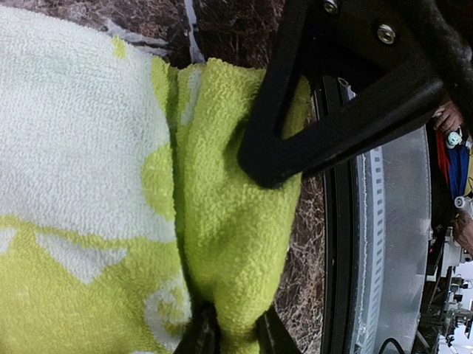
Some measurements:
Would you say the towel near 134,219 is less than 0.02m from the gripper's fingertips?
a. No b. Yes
a
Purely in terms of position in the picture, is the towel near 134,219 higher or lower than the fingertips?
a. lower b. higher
b
